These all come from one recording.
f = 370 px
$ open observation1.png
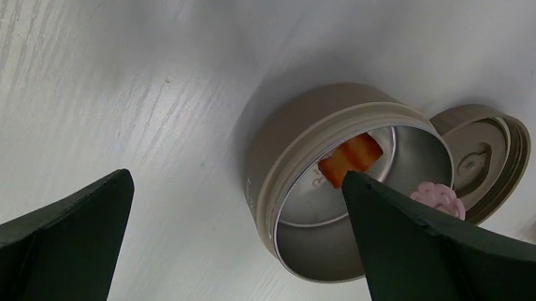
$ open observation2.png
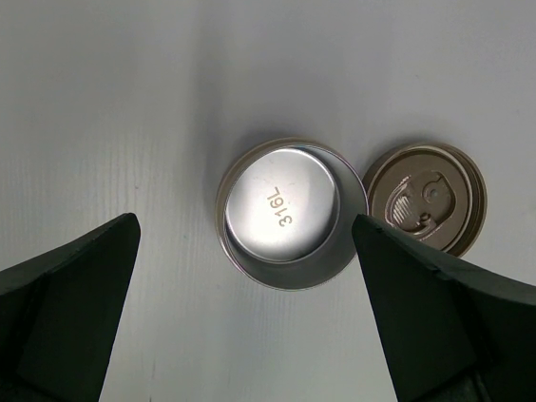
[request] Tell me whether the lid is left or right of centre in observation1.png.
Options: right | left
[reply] right
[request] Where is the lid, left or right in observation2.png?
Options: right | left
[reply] right
